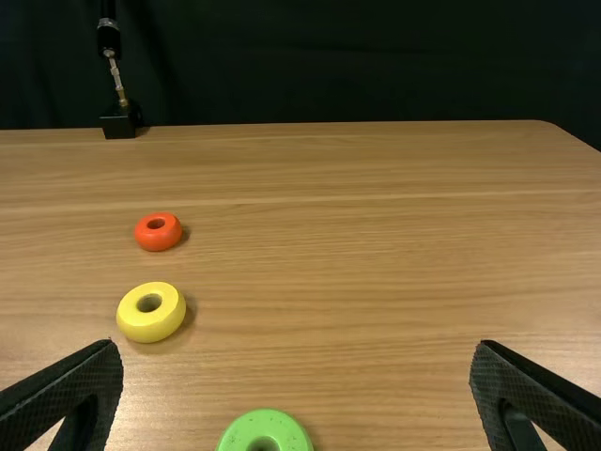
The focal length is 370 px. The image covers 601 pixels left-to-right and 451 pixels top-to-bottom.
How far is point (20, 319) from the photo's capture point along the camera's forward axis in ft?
0.924

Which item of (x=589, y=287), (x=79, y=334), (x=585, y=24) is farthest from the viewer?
(x=585, y=24)

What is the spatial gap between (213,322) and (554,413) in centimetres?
24.4

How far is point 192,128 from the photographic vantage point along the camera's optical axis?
0.583m

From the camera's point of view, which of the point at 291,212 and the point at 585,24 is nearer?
the point at 291,212

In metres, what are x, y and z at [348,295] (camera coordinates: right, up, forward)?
(0.045, -0.056, 0.301)

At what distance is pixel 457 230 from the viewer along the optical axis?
0.369 m

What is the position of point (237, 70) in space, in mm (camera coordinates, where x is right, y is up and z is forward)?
(-101, 275, 638)

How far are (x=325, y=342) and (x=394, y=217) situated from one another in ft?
0.578

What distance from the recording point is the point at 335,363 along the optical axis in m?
0.251

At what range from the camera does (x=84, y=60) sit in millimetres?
642

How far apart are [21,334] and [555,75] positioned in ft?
2.637

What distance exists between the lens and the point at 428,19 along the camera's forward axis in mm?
575

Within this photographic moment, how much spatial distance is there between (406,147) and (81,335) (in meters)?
0.451

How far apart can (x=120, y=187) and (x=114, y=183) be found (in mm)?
14

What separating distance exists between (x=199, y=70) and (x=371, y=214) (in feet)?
1.447

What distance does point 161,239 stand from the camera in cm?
33.7

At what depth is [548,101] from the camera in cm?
63.3

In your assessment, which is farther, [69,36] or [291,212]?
[69,36]

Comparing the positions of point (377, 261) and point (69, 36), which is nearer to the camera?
point (377, 261)

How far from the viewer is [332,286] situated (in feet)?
1.015

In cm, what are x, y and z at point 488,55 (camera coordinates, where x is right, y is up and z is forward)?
(32.2, 28.4, 59.9)

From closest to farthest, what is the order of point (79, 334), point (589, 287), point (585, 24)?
point (79, 334) < point (589, 287) < point (585, 24)
